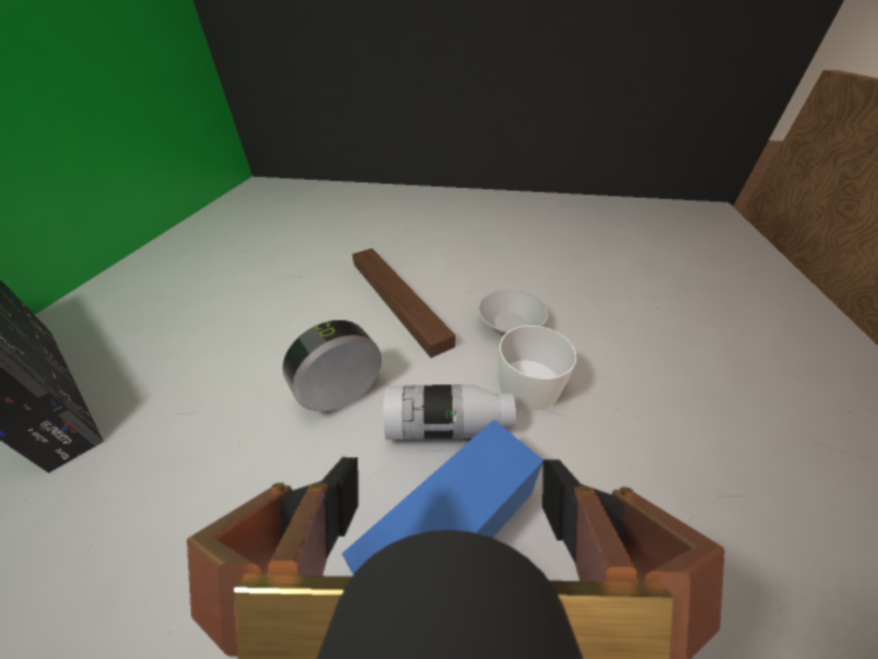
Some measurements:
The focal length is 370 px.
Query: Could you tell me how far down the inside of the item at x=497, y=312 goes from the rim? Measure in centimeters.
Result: approximately 2.0 cm
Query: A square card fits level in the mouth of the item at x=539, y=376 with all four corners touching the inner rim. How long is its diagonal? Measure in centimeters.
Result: approximately 6.8 cm
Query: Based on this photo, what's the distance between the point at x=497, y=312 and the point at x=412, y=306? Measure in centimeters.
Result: approximately 10.6 cm
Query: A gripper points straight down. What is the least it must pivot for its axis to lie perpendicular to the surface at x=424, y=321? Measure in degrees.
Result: approximately 0 degrees
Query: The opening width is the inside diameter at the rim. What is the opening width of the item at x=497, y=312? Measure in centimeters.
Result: approximately 7.7 cm
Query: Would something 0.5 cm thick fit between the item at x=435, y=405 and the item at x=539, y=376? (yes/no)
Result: yes
